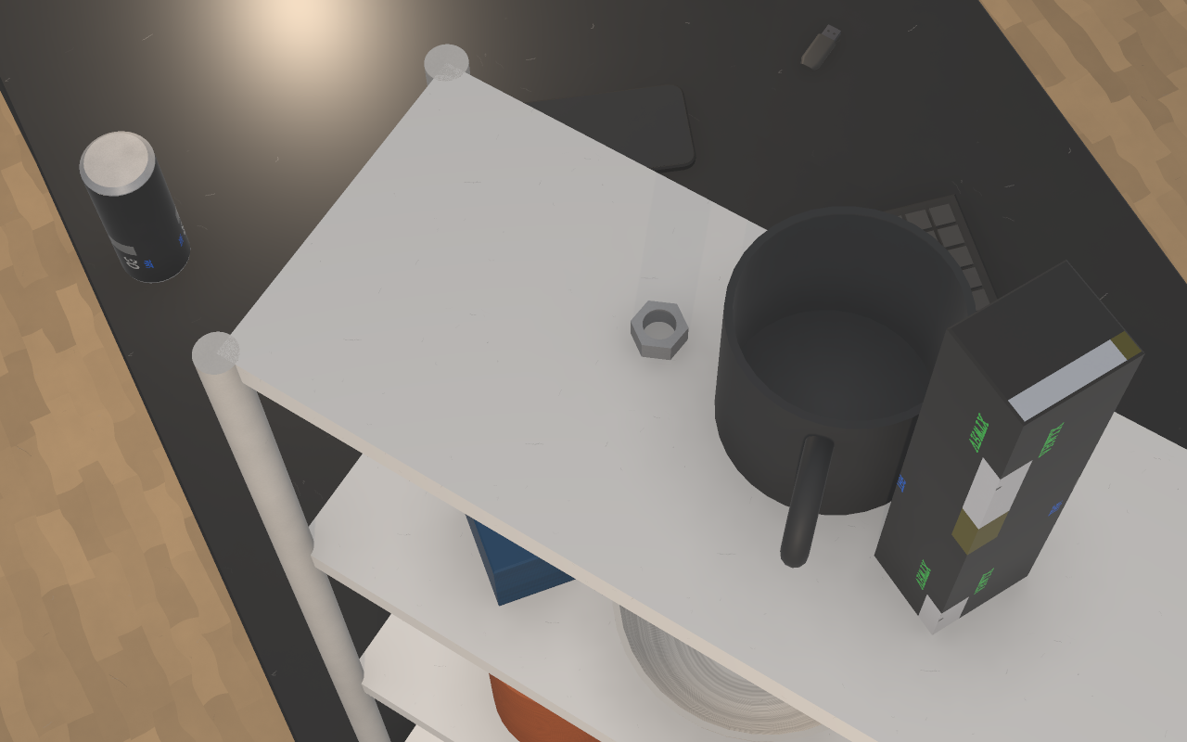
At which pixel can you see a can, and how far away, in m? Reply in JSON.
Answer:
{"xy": [135, 206], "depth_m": 1.384}

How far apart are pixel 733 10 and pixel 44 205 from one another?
1.01m

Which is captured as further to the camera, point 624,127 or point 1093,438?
point 624,127

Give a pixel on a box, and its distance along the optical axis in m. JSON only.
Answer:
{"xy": [1002, 441], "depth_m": 0.558}

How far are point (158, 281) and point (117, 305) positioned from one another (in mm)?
35

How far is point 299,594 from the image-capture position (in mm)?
973

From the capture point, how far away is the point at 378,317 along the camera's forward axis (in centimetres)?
76.0

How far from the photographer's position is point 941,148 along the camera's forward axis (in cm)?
152.7

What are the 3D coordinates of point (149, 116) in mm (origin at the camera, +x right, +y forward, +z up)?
(-350, 1550, 201)

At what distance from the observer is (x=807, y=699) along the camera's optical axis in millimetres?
691

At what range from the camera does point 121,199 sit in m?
1.37

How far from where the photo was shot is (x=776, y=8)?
5.212ft

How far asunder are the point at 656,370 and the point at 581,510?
6.4 cm

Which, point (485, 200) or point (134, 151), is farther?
point (134, 151)

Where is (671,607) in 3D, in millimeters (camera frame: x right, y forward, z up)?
(28, 706, -85)

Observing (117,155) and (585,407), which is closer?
(585,407)

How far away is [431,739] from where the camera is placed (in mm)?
1309

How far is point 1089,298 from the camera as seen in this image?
0.56 m

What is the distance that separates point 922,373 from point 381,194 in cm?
22.5
